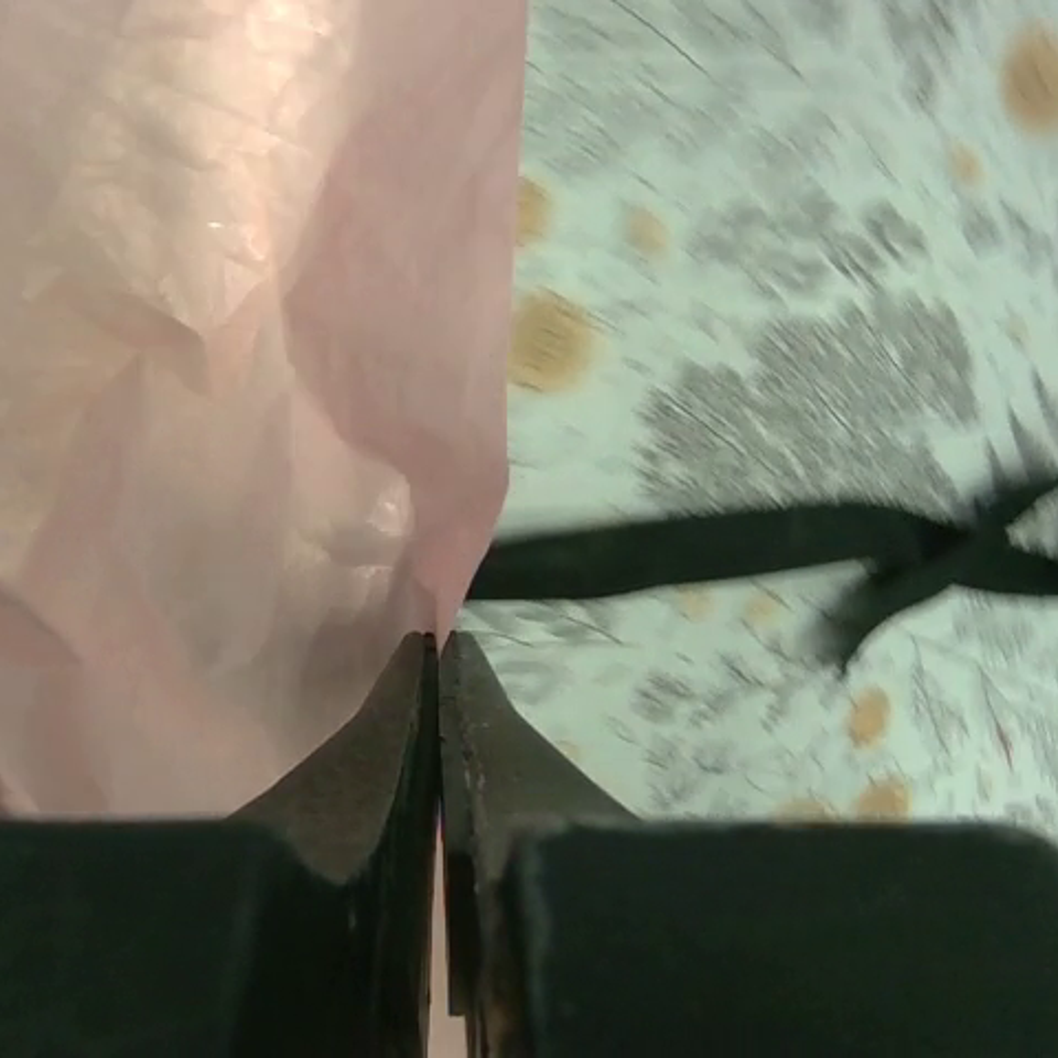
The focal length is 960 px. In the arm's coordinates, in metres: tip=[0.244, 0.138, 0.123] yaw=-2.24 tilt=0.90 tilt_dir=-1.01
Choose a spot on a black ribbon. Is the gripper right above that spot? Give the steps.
Black ribbon: pixel (933, 556)
Where the gripper would land: (278, 590)
Gap right in the image: about 0.246 m
Gap up in the image: about 0.002 m
Image right, in the arm's axes = (cos(yaw), sin(yaw)) = (cos(-2.24), sin(-2.24)) = (-0.620, -0.784)
Image up, in the arm's axes = (-sin(yaw), cos(yaw)) = (0.784, -0.620)
Move = gap right * image right + gap up * image up = 0.246 * (-0.620, -0.784) + 0.002 * (0.784, -0.620) = (-0.151, -0.194) m
New position = tip + move = (0.244, 0.138) + (-0.151, -0.194) = (0.093, -0.056) m
Length of the move = sqrt((-0.151)^2 + (-0.194)^2) = 0.246 m
Lined up (within 0.02 m)? 0.246 >= 0.02, so no
